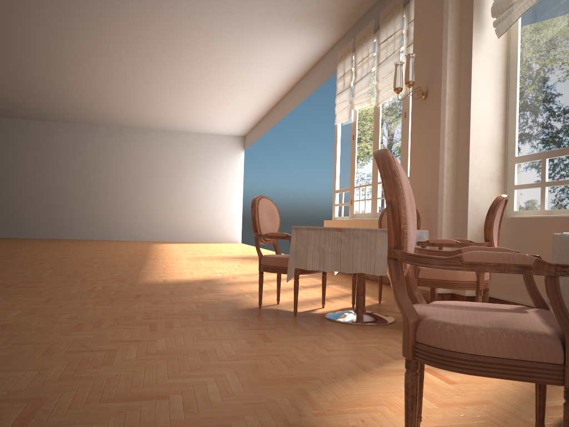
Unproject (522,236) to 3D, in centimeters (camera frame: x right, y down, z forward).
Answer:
(183, 13, 380)

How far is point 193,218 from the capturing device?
1798 centimetres

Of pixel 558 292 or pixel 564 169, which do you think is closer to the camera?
pixel 558 292

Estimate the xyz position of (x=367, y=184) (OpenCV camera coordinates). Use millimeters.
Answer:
(1189, -495, 7051)

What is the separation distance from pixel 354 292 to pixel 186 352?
1972mm

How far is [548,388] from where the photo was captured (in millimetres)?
2151

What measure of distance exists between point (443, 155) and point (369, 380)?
8.74ft

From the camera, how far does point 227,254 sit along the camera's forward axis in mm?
11001

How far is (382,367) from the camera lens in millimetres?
2398

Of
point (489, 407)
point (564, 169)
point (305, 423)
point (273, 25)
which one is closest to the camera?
point (305, 423)

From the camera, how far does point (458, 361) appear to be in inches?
49.8

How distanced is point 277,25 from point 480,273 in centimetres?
634

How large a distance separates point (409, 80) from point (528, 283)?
3138 mm

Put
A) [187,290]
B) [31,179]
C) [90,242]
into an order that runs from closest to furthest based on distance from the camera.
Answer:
[187,290]
[90,242]
[31,179]

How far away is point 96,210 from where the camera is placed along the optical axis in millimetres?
17164

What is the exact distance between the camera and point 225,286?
540cm

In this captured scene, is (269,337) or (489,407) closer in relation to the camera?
(489,407)

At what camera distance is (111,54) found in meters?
9.84

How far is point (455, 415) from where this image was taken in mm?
1809

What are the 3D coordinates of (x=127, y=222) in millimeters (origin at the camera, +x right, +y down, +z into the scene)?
(-5545, 92, 17404)

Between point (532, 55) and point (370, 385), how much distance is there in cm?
321

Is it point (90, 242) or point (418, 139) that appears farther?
point (90, 242)

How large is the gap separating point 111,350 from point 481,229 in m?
3.09
